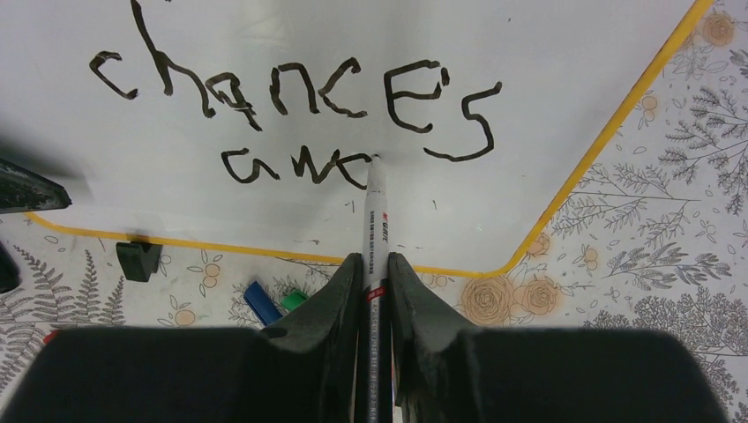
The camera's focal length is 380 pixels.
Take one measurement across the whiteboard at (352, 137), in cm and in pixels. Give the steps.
True size ≈ 27.5 cm
Endpoints: (11, 137), (597, 137)
Size in pixels = 597 - 11 = 586 px
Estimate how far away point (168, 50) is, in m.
0.148
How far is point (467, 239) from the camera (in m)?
0.229
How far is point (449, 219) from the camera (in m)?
0.216
